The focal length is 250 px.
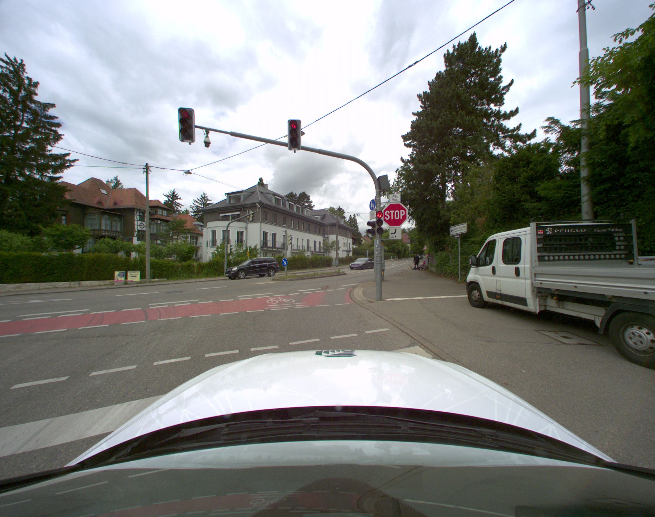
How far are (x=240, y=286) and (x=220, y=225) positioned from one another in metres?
24.4

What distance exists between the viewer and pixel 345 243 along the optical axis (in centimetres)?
6557

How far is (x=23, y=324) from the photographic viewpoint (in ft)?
20.2

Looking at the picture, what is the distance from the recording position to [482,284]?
6949 millimetres

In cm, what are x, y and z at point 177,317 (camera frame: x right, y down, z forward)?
(-404, 156, 641)

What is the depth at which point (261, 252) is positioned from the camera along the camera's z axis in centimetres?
3396

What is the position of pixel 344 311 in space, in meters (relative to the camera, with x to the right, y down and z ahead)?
(0.37, 1.57, 7.19)

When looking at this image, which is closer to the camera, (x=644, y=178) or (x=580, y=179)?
(x=644, y=178)

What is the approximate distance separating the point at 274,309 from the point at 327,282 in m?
8.30

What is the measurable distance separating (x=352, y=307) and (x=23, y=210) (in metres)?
39.4

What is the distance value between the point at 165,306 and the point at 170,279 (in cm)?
1719

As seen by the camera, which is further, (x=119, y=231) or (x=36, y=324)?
(x=119, y=231)

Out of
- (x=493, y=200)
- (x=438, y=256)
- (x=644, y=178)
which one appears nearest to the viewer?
(x=644, y=178)

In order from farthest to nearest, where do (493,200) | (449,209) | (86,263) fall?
(86,263)
(449,209)
(493,200)

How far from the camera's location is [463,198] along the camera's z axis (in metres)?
13.2

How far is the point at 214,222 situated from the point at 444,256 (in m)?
31.3

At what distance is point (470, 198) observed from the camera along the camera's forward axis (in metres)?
14.5

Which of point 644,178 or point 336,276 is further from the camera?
point 336,276

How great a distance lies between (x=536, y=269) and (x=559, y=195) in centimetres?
411

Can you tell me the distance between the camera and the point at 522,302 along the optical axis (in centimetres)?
546

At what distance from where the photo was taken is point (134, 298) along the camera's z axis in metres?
10.5

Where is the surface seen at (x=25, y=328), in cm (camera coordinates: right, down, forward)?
(-709, 164, 567)

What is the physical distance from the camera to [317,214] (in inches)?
2599
